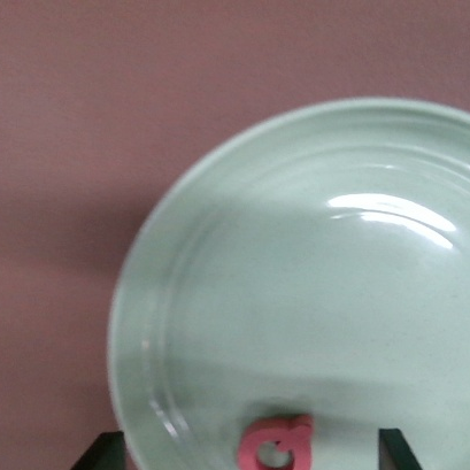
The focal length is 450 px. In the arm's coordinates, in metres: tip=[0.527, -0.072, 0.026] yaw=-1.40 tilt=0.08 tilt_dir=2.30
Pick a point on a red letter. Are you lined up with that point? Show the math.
Red letter: at (276, 454)
Going straight down, the gripper lands at: (260, 404)
Gap right in the image: about 0.006 m
Gap up in the image: about -0.023 m
Image right, in the arm's axes = (cos(yaw), sin(yaw)) = (cos(-1.40), sin(-1.40)) = (0.170, -0.985)
Image up, in the arm's axes = (-sin(yaw), cos(yaw)) = (0.985, 0.170)
Move = gap right * image right + gap up * image up = 0.006 * (0.170, -0.985) + (-0.023) * (0.985, 0.170) = (-0.022, -0.010) m
New position = tip + move = (0.527, -0.072) + (-0.022, -0.010) = (0.505, -0.082) m
Distance to move = sqrt((-0.022)^2 + (-0.010)^2) = 0.024 m
Lined up (within 0.02 m)? 0.024 >= 0.02, so no
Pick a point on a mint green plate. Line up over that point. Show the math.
Mint green plate: at (370, 289)
Going straight down, the gripper lands at: (260, 404)
Gap right in the image: about 0.046 m
Gap up in the image: about 0.051 m
Image right, in the arm's axes = (cos(yaw), sin(yaw)) = (cos(-1.40), sin(-1.40)) = (0.170, -0.985)
Image up, in the arm's axes = (-sin(yaw), cos(yaw)) = (0.985, 0.170)
Move = gap right * image right + gap up * image up = 0.046 * (0.170, -0.985) + 0.051 * (0.985, 0.170) = (0.058, -0.037) m
New position = tip + move = (0.527, -0.072) + (0.058, -0.037) = (0.585, -0.109) m
Distance to move = sqrt(0.058^2 + (-0.037)^2) = 0.069 m
Lined up before moving (within 0.02 m)? 0.069 >= 0.02, so no
